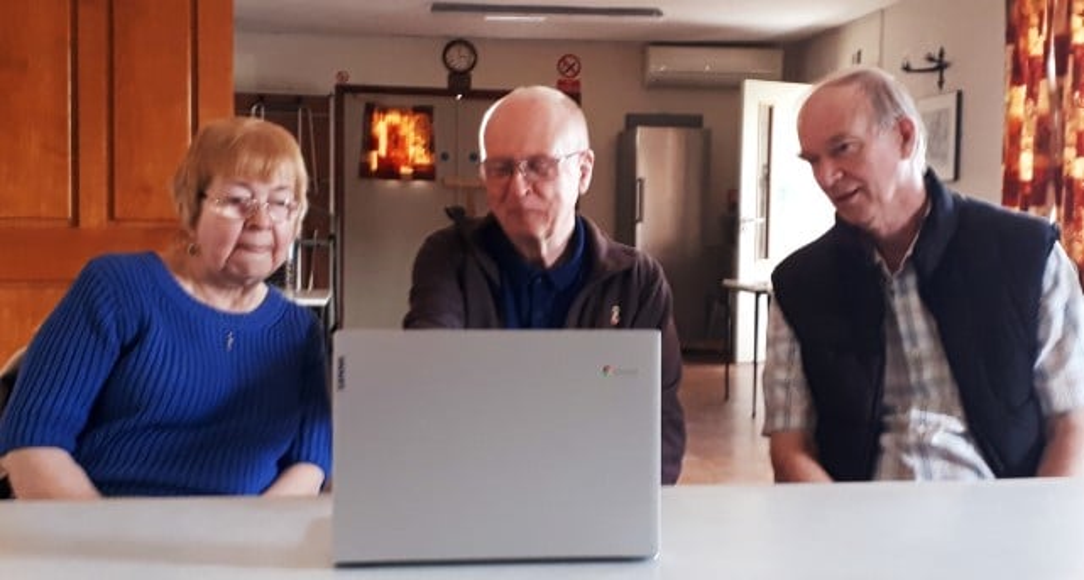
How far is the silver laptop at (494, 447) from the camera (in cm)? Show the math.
Edge pixels: (333, 447), (660, 447)
Real size: about 26.5 cm
Size in pixels = 660 - 333 = 327 px
Focal length: about 1070 px
Depth = focal length * real size / size in pixels = 1070 * 26.5 / 327 = 86.7 cm
